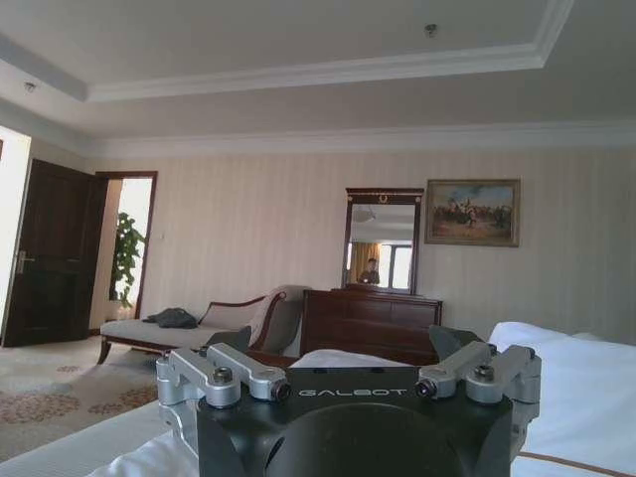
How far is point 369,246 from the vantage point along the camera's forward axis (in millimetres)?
3715

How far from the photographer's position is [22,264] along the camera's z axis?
399.2 centimetres

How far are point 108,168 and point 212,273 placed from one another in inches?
77.17

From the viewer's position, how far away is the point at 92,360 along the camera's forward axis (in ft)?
12.132

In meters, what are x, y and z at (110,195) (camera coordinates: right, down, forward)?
(-2.577, -0.589, 4.831)

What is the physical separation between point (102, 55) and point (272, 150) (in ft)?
5.605

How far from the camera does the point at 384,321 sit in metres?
3.188

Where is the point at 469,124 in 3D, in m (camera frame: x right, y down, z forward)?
(1.361, -1.067, 3.526)

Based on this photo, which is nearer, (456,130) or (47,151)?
(456,130)

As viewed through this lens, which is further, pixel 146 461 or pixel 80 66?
pixel 80 66

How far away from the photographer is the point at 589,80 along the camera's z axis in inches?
106.60

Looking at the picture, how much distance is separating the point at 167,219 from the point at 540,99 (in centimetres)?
380.2

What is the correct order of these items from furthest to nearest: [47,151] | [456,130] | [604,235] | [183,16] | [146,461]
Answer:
[47,151], [456,130], [604,235], [183,16], [146,461]

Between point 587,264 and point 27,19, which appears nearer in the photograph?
point 27,19

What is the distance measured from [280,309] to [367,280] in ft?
2.963

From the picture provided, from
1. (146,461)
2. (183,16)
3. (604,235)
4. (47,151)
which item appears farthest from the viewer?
(47,151)

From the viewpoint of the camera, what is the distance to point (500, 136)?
3515mm

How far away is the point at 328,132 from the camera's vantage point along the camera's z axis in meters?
3.963

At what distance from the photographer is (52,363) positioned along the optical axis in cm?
345.6

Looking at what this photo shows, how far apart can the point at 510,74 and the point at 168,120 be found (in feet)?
10.343

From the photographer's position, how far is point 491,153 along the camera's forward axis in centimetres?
352.4

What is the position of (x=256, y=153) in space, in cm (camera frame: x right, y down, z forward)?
(-66.6, -95.9, 421.0)

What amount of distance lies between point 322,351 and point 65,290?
385.5cm
